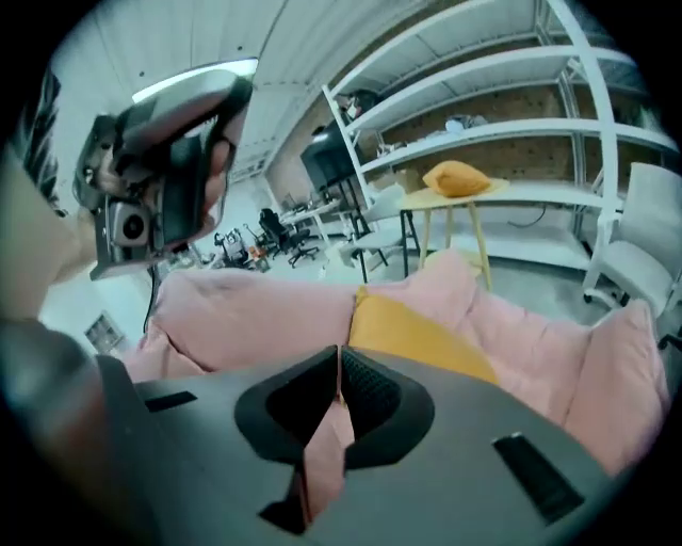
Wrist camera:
whether the spot at pixel (311, 155) is farther from the viewer than the spot at pixel (439, 246)
Write 1 for yes and 0 for no. 1
whether the spot at pixel (433, 214) is farther from the viewer than the spot at pixel (317, 189)
Write 1 for yes and 0 for no. 0
whether the spot at pixel (321, 275) is farther from the viewer than the spot at pixel (375, 266)
Write 1 for yes and 0 for no. 1
Can you tell how far the spot at pixel (283, 267) is from the camera? 3.08 m
Estimate the real-world distance between the spot at pixel (283, 267) and the spot at pixel (321, 275). 1.32 m
